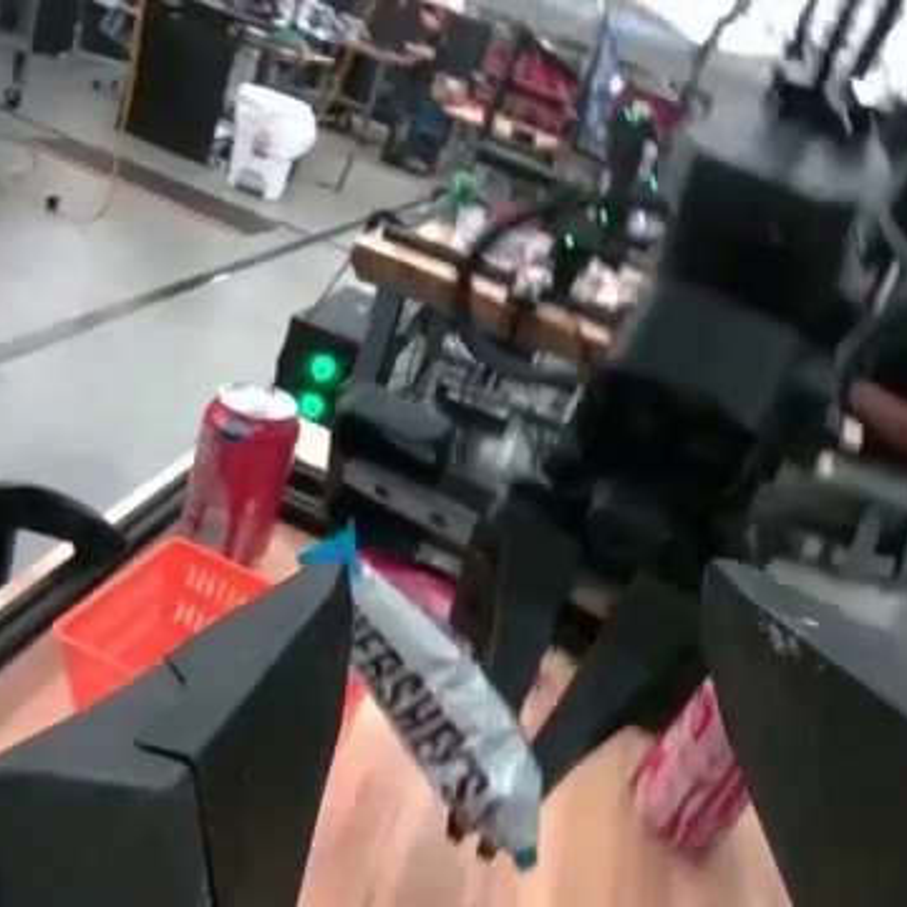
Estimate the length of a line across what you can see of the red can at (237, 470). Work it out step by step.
Actual size: about 6.1 cm
Opposite edges: (194, 459), (285, 482)
Size in the image = sqrt((285 - 194)^2 + (482 - 459)^2) = 94 px
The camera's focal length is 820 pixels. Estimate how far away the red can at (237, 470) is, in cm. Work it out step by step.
Depth = focal length * actual size / size in the image = 820 * 6.1 / 94 = 53.2 cm
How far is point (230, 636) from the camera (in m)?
0.08
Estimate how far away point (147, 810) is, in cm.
5.2
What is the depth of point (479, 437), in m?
2.82
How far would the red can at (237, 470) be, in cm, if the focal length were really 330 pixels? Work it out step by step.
Depth = focal length * actual size / size in the image = 330 * 6.1 / 94 = 21.4 cm
